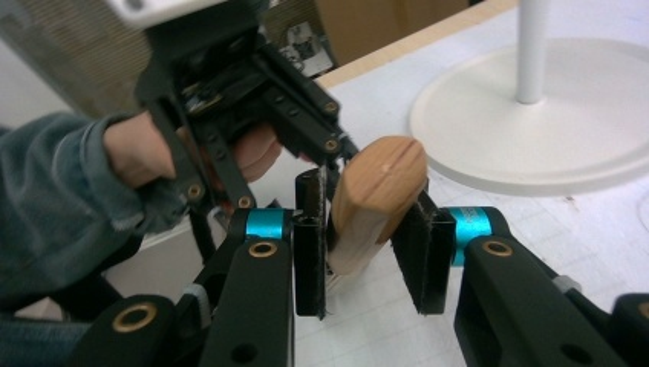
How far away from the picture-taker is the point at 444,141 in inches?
11.55

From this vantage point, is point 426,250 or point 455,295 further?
point 455,295

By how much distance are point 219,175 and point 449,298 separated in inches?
6.14

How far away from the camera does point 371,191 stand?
7.8 centimetres

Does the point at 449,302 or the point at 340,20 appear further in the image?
the point at 340,20

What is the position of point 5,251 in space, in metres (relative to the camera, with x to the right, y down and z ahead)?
(-0.268, 0.058, 0.278)

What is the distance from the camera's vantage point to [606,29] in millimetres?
340

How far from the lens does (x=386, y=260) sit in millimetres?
242

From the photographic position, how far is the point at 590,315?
0.197 feet

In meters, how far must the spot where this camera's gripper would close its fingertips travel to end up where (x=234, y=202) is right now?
0.057

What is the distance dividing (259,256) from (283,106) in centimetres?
11.5

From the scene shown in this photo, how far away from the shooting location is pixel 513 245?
0.233 feet

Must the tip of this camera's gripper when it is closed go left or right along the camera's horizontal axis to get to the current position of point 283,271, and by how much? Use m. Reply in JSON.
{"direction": "left", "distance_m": 0.017}

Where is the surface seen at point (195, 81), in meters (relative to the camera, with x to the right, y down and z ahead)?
(-0.064, -0.049, 0.162)

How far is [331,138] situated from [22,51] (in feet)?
8.266

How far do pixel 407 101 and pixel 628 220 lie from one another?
230 mm

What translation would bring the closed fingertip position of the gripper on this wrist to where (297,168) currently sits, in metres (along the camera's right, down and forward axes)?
(-0.038, -0.021, 0.250)

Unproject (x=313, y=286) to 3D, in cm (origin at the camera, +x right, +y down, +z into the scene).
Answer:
(-0.3, 2.6, 8.3)

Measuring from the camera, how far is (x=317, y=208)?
0.086 m

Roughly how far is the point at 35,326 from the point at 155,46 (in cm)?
28.0

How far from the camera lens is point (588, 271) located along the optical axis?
188mm

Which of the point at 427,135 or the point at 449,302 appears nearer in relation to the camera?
the point at 449,302

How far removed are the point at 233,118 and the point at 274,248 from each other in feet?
0.395

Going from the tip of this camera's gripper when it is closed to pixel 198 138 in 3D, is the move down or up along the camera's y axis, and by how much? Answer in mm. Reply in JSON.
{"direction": "up", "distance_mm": 28}

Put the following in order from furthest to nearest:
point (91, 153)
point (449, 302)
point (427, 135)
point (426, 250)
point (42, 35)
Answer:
point (42, 35) > point (427, 135) > point (91, 153) > point (449, 302) > point (426, 250)

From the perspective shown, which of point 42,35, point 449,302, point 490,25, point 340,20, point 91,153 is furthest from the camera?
point 42,35

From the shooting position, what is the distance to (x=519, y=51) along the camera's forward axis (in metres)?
0.263
